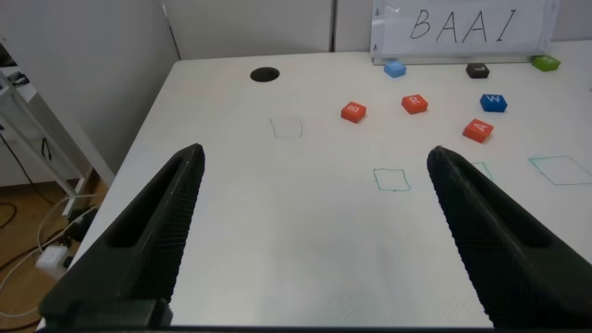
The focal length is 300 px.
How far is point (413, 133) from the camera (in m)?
0.452
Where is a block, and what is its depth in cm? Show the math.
Location: (413, 103)
Opposite edges: (404, 106), (426, 101)
Apparent span = sqrt((426 - 404)^2 + (106 - 101)^2) = 23 px
True span ≈ 3.6 cm
Distance = focal length * true span / apparent span = 300 * 3.6 / 23 = 47.0 cm
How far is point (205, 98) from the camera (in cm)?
54.3
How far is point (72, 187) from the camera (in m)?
1.373
